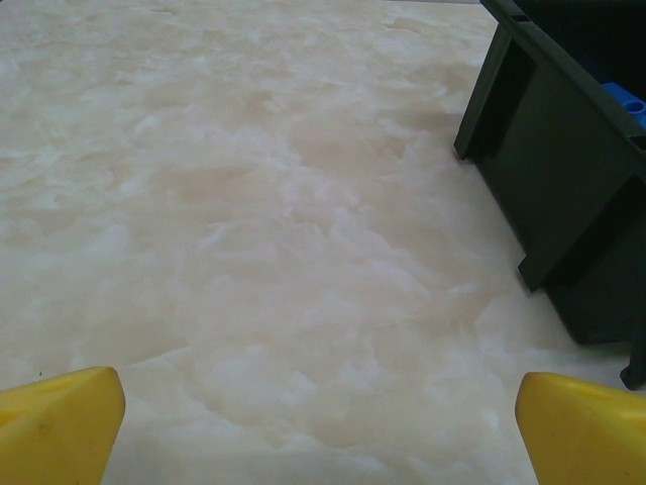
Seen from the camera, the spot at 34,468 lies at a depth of 6.7 cm.
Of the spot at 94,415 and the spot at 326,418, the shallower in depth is the spot at 94,415.
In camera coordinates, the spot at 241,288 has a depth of 17.4 cm.
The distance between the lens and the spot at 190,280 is 17.6 cm.
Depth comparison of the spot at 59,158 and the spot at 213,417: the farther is the spot at 59,158.
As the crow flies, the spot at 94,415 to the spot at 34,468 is 1.7 cm.
